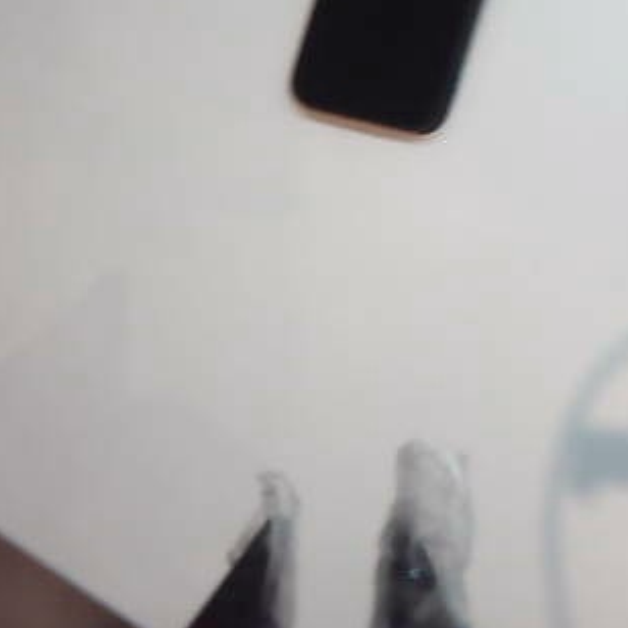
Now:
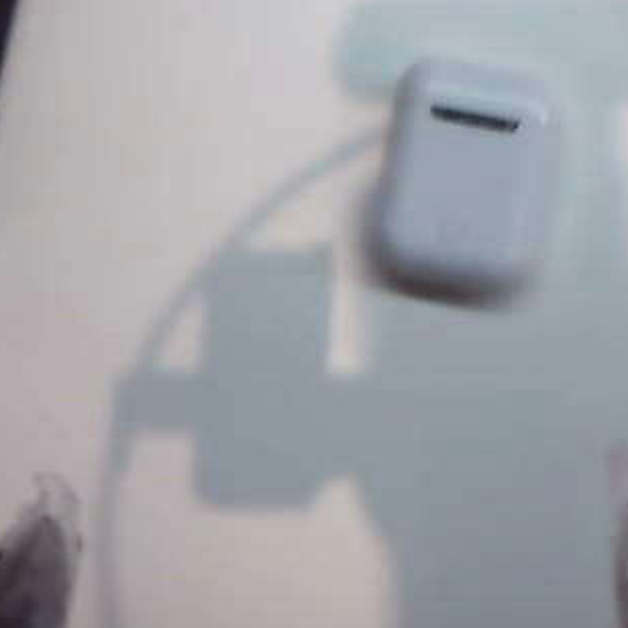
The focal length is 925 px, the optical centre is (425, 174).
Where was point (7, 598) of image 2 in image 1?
on the gripper
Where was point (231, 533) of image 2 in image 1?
[608, 316]
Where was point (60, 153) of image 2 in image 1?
[514, 64]
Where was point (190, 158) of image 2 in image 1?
[599, 67]
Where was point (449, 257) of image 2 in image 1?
out of view
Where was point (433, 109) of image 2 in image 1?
out of view
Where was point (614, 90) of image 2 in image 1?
out of view
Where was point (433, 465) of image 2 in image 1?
out of view
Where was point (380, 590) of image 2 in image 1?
out of view
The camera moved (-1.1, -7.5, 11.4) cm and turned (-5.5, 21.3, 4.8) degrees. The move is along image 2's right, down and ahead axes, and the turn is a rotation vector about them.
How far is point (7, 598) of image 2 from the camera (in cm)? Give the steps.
In image 1: it moves with the camera, so can't triangulate
Estimated depth ≈ 8.2 cm
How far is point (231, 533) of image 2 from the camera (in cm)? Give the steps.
In image 1: (608, 316)
Lens distortion: small
Without the rotation = (608, 316) rotated by (5.5, -21.3, -4.8) degrees = (268, 224)
Parallax in y = 224 − 533 = -309 px
Pixels from centre = 224 − 174 = 50 px
Depth = (focal length × move down − pixels from centre × move ahead) / parallax = (925 × (-7.5) − 50 × 11.4) / (-309) = (-6937.5 − 570) / (-309) = -7507.5 / (-309) = 24.3 cm
